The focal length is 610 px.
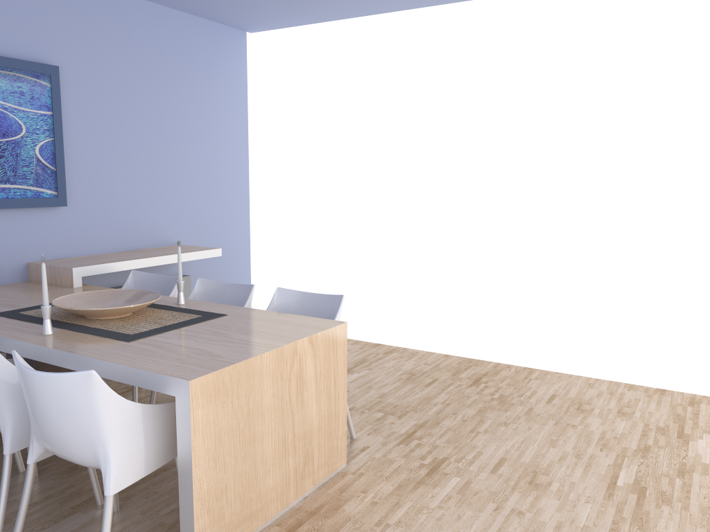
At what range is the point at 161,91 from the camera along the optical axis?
4.78 metres

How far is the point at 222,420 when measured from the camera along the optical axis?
220 cm

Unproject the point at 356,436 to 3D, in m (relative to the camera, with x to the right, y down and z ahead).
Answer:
(0.01, 0.93, 3.33)

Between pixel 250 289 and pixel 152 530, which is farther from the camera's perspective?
pixel 250 289

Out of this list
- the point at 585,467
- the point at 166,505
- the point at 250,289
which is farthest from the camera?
the point at 250,289

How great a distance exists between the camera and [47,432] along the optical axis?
2049 millimetres

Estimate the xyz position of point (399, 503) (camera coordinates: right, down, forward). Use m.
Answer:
(0.19, 1.02, 2.65)

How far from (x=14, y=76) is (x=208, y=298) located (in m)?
1.79

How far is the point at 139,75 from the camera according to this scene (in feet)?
15.1

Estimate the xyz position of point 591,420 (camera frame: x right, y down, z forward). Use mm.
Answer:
(1377, 901, 3576)

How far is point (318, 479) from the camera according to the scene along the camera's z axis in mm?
2780

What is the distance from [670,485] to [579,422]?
2.48 feet

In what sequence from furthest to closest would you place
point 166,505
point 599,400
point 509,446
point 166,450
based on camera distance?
point 599,400 > point 509,446 > point 166,505 > point 166,450

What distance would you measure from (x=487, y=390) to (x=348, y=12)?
309 centimetres

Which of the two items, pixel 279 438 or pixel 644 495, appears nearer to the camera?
pixel 279 438

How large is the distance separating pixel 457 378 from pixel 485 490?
61.8 inches

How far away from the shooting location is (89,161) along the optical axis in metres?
4.29

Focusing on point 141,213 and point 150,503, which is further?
point 141,213

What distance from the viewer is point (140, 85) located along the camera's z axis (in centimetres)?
460

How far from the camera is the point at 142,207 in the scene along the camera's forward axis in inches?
185

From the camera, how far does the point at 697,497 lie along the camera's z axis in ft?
8.92

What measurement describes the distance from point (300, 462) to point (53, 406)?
1.07 metres

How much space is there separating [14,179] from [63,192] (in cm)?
33
